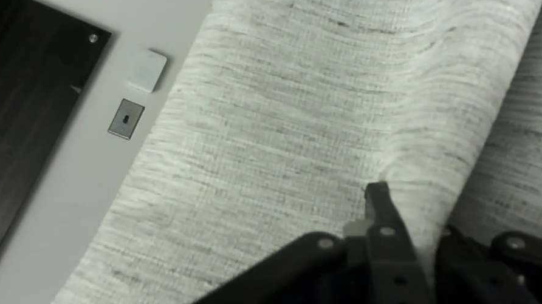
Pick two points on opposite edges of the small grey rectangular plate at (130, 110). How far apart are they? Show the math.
Physical size ≈ 11.2 cm
Opposite edges: (118, 135), (134, 102)
Size in the image = √((134 - 118)² + (135 - 102)²) = 37 px
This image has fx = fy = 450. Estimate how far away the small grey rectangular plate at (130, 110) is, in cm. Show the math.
Depth = focal length × physical size / size in the image = 450 × 11.2 / 37 = 136.2 cm
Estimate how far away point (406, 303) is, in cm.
9.0
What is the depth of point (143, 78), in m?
1.39
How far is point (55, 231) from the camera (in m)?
1.28
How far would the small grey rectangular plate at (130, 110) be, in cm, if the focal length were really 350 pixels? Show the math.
Depth = focal length × physical size / size in the image = 350 × 11.2 / 37 = 105.9 cm
